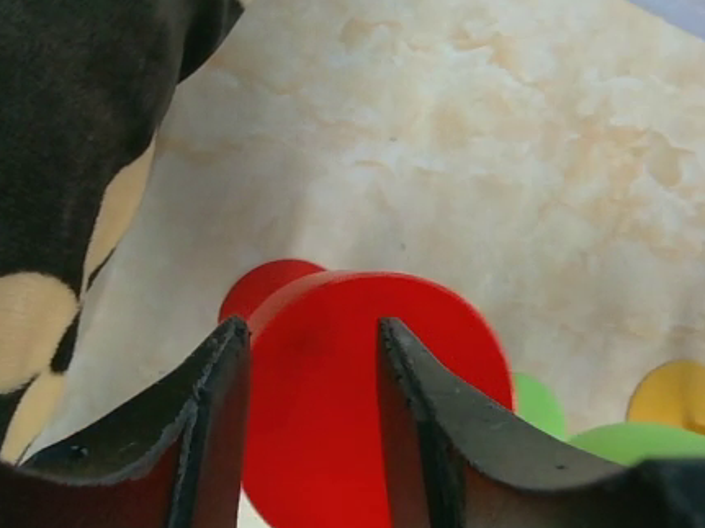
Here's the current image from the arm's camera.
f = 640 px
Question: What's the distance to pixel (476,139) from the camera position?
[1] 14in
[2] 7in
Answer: 1

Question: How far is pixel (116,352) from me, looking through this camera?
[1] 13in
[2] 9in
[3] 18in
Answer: 1

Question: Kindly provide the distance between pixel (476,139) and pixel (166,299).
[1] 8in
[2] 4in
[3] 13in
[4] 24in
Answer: 1

